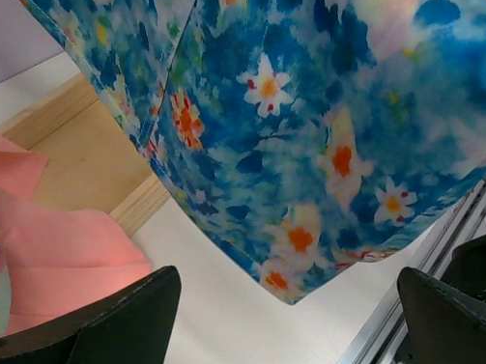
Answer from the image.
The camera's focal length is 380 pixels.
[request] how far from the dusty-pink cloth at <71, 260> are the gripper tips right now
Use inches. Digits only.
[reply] 15.2
